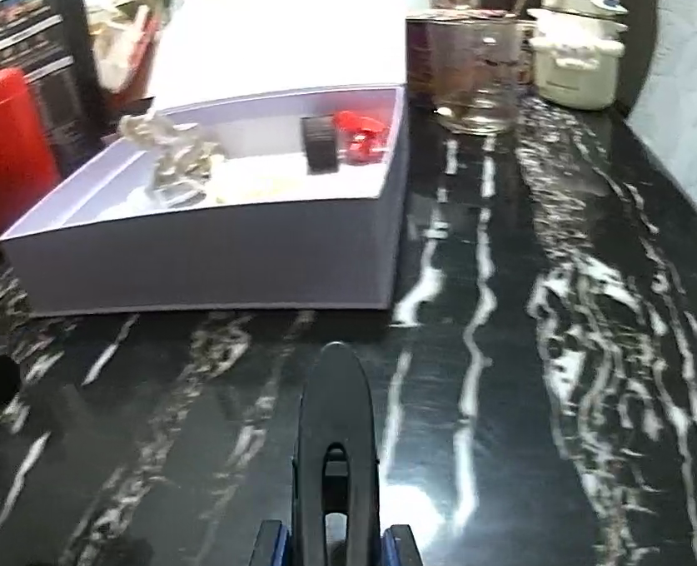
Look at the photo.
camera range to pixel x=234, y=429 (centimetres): 19
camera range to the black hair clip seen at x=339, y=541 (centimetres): 10
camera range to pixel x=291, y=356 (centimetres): 22
